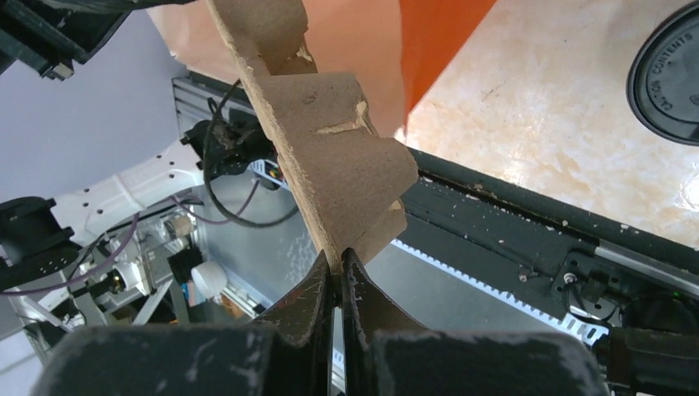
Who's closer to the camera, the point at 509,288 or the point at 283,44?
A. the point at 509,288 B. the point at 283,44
B
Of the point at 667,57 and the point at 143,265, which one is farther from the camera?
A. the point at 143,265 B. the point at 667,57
A
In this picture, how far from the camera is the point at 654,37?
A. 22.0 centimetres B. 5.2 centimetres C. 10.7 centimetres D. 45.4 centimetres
A
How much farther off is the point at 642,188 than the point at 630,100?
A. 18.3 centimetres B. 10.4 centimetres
B
